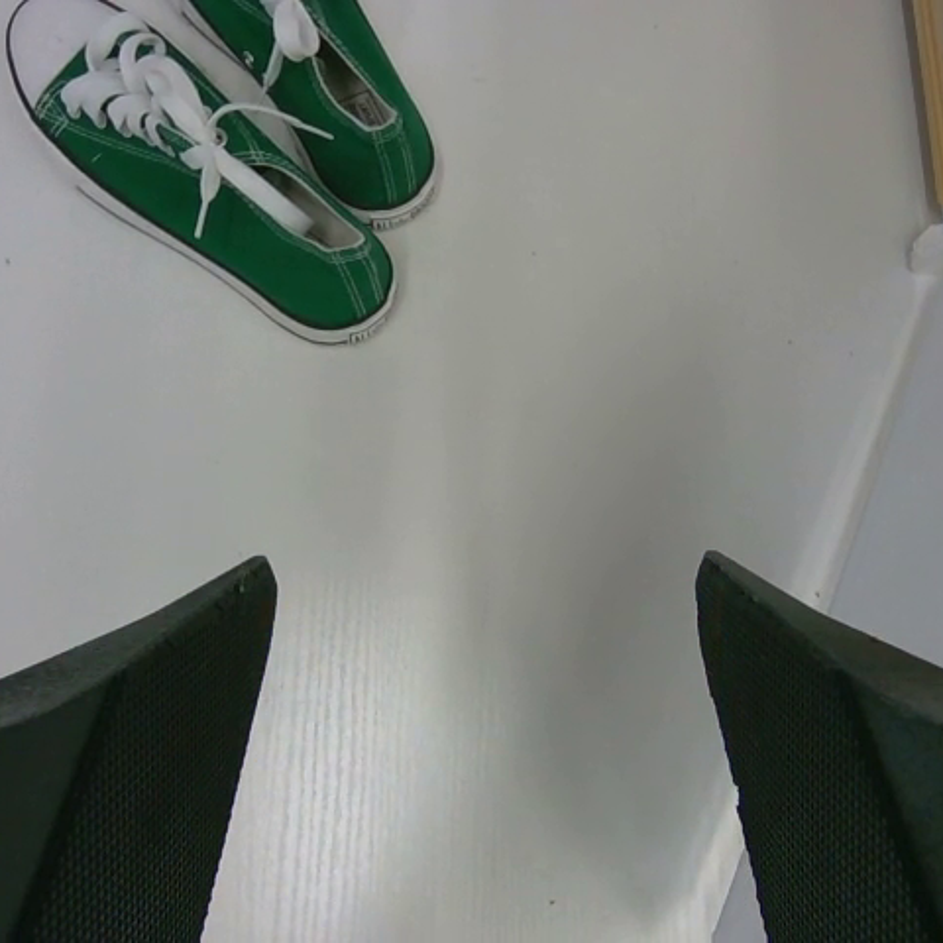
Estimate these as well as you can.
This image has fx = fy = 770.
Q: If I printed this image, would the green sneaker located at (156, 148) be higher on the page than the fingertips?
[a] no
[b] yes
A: [b]
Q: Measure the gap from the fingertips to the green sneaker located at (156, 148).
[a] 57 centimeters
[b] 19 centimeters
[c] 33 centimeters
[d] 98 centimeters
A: [c]
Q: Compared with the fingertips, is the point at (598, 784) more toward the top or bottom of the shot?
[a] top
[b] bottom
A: [b]
